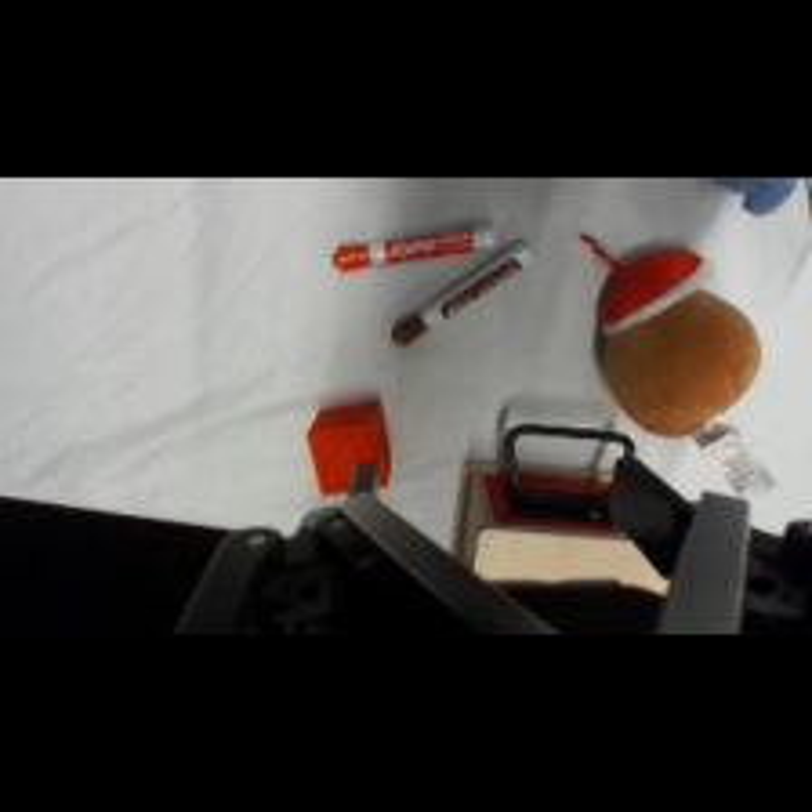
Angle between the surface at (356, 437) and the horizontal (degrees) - 5 deg
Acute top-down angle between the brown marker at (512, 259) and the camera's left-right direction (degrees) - 35 deg
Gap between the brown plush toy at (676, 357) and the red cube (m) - 0.18 m
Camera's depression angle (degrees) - 70 deg
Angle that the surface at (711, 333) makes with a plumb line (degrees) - 59 deg
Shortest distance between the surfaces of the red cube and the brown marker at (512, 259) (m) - 0.05 m
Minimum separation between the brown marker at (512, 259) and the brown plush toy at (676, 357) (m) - 0.04 m
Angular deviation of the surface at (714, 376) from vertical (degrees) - 82 deg
